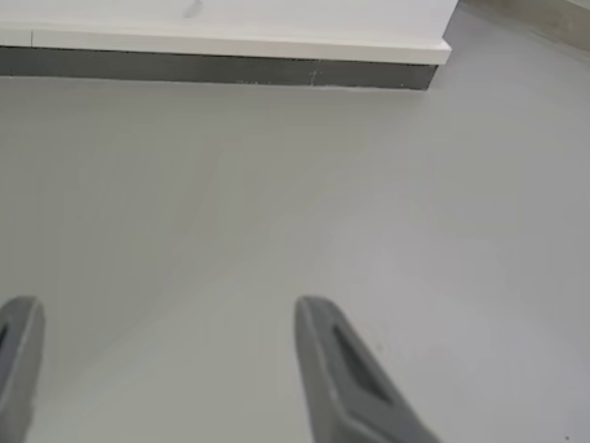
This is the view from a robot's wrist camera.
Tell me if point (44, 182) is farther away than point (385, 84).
No
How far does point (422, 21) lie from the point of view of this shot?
96.4 cm
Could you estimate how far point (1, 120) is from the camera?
76.5 cm
